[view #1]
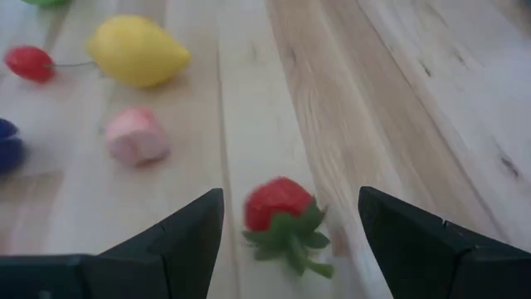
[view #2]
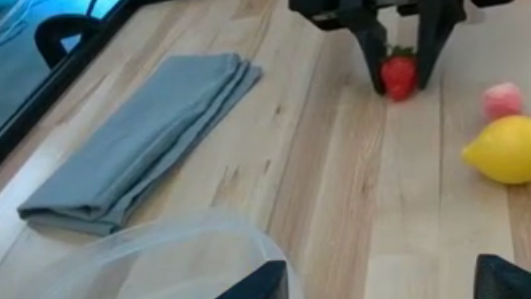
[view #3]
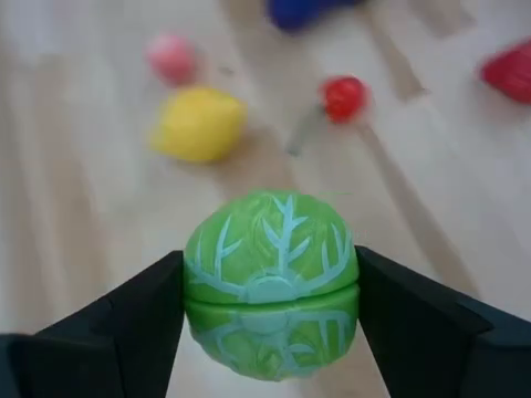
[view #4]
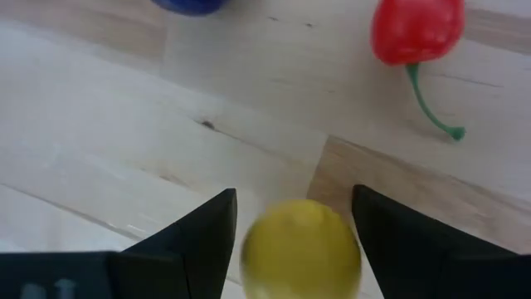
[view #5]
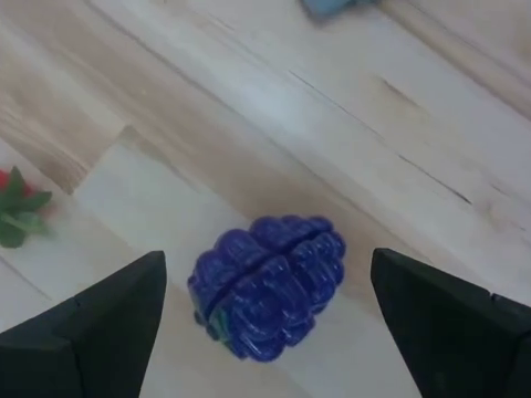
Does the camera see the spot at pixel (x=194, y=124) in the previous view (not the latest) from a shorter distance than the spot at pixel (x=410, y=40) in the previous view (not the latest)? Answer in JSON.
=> {"answer": false}
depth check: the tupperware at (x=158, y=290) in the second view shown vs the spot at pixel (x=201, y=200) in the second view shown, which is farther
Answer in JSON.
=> {"answer": "spot at pixel (x=201, y=200) in the second view shown"}
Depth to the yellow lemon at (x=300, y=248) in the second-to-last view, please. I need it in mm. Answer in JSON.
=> {"answer_mm": 79}
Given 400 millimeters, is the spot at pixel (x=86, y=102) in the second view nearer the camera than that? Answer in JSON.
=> {"answer": false}
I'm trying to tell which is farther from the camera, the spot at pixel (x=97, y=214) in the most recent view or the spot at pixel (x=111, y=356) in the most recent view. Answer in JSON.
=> {"answer": "spot at pixel (x=97, y=214) in the most recent view"}
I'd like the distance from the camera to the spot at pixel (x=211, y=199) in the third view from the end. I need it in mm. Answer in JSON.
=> {"answer_mm": 224}
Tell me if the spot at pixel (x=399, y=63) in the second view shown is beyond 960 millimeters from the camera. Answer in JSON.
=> {"answer": false}
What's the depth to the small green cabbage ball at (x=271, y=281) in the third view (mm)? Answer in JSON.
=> {"answer_mm": 83}
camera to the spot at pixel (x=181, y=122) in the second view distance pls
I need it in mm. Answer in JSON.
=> {"answer_mm": 494}
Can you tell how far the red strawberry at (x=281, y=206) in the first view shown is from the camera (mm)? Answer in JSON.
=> {"answer_mm": 104}
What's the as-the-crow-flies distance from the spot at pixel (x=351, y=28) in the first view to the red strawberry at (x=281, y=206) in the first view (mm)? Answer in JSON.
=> {"answer_mm": 165}
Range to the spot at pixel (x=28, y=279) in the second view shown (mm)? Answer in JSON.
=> {"answer_mm": 419}
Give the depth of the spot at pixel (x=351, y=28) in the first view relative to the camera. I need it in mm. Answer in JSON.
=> {"answer_mm": 206}
